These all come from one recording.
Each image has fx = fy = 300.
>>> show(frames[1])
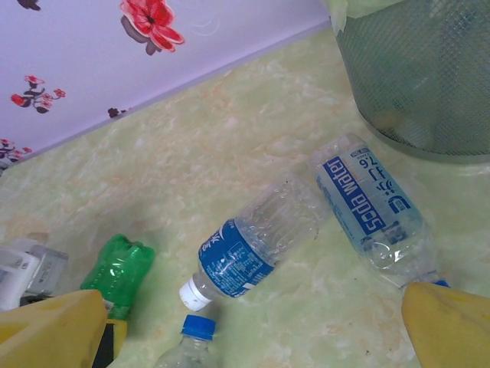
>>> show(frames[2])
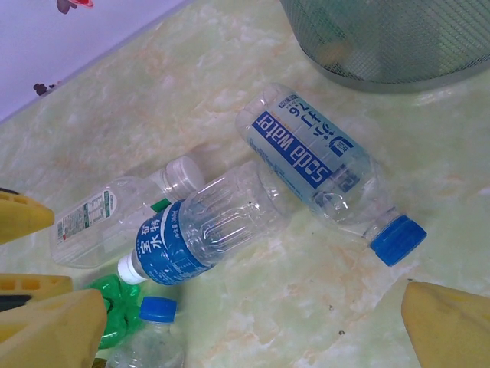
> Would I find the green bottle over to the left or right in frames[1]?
Left.
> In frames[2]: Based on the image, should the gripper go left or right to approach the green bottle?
Left.
